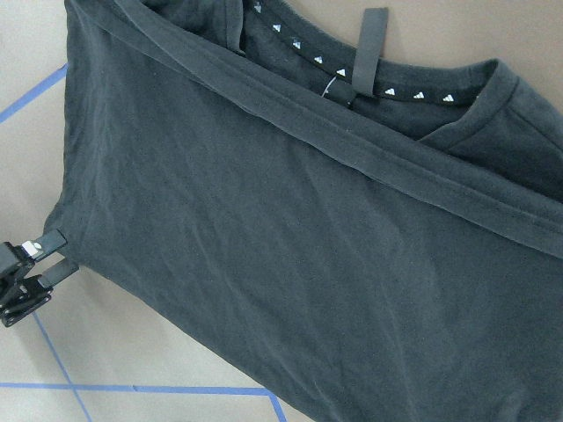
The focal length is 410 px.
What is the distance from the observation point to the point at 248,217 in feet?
1.195

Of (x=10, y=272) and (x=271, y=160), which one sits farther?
(x=10, y=272)

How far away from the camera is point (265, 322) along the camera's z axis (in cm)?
39.3

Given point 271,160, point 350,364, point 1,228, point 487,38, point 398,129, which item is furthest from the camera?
point 1,228

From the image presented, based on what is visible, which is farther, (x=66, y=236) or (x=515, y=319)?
(x=66, y=236)

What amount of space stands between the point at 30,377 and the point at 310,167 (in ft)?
2.199

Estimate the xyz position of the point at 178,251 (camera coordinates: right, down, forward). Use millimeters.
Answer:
(-108, 44, 422)

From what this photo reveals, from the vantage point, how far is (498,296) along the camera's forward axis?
28.8 cm

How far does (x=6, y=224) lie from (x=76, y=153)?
0.209 meters

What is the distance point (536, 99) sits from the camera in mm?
243

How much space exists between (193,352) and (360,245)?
263 millimetres

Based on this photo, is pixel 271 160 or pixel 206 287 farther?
pixel 206 287

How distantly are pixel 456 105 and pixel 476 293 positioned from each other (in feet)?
0.442

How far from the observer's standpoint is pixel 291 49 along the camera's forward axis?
30.1 centimetres

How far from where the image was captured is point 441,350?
32.0 cm

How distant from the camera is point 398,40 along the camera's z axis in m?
0.271

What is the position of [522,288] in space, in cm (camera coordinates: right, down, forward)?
(16.5, 5.4, 27.9)

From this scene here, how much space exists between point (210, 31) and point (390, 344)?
296mm

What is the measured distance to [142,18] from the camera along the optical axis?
340 mm

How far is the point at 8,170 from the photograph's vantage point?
518 millimetres

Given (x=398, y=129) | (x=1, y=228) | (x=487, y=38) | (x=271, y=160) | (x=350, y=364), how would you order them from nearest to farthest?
1. (x=487, y=38)
2. (x=398, y=129)
3. (x=271, y=160)
4. (x=350, y=364)
5. (x=1, y=228)

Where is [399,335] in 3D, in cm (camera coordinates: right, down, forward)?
(9.6, 10.3, 33.3)

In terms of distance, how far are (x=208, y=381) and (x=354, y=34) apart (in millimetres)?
401
